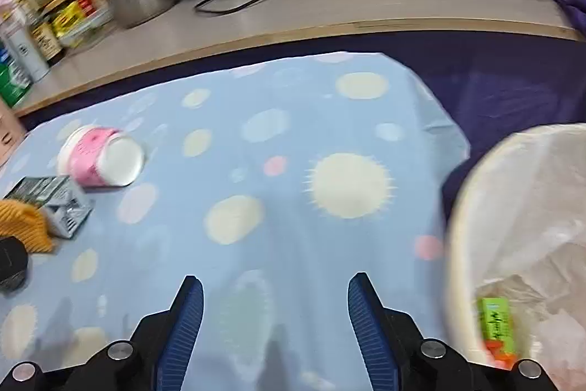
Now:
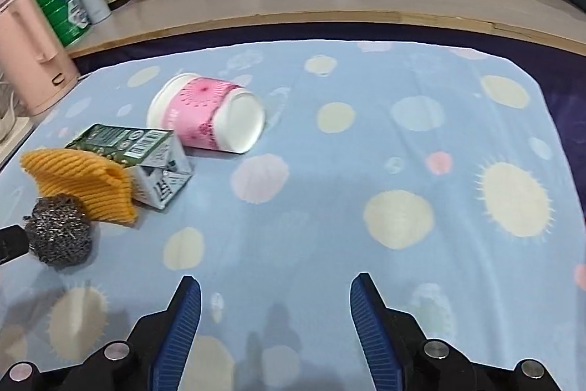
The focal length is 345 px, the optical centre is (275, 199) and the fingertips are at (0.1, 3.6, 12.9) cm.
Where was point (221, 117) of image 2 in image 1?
[102, 160]
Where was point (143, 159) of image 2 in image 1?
[48, 200]
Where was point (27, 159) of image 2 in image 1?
out of view
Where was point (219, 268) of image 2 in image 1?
[106, 277]
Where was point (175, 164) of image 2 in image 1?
[77, 202]
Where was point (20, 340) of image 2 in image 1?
out of view
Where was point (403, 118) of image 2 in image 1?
[250, 133]
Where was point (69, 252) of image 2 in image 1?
[8, 278]
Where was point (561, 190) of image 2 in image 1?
[408, 167]
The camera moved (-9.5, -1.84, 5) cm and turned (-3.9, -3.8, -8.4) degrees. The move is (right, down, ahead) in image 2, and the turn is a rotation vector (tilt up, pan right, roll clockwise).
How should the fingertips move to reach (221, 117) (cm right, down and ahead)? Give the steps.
In image 1: (102, 160)
Lens distortion: too large to triangulate
Estimated depth ~ 25.1 cm
Right of the camera ~ -4.0 cm
Down from the camera ~ -6.1 cm
From the fingertips = (right, down, depth) - fingertips = (-4.0, -6.1, 25.1) - (0.1, 3.6, 12.9) = (-4.1, -9.7, 12.2) cm
Is that point where the fingertips would close? no
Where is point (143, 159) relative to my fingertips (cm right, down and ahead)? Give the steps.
In image 1: (48, 200)
Lens distortion: too large to triangulate
Estimated depth ~ 22.8 cm
Right of the camera ~ -9.2 cm
Down from the camera ~ -2.8 cm
From the fingertips = (right, down, depth) - fingertips = (-9.2, -2.8, 22.8) - (0.1, 3.6, 12.9) = (-9.3, -6.4, 9.9) cm
Is that point where the fingertips would close? no
